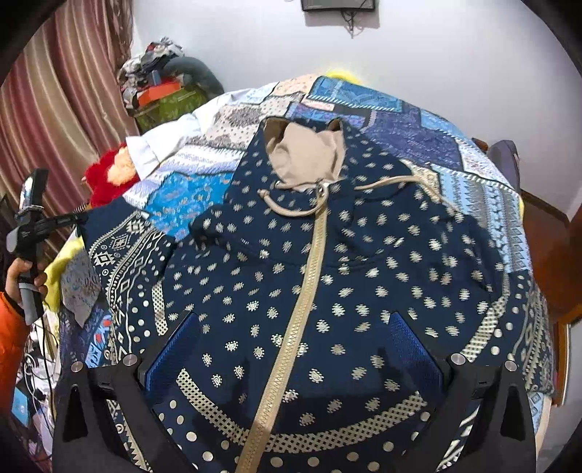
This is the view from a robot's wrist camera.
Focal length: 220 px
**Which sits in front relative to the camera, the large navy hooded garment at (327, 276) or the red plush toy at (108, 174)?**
large navy hooded garment

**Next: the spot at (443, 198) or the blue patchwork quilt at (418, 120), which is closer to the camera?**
spot at (443, 198)

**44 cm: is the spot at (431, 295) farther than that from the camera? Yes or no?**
No.

